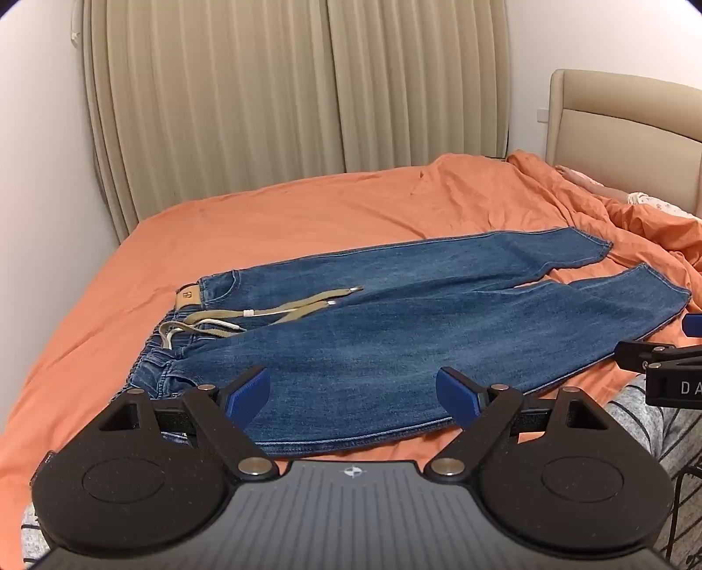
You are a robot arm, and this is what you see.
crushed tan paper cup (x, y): Can't see any crushed tan paper cup
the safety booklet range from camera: No safety booklet visible
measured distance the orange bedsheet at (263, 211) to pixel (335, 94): 101.1cm
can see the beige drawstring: Yes
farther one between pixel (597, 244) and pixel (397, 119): Pixel (397, 119)
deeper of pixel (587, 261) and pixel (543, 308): Pixel (587, 261)
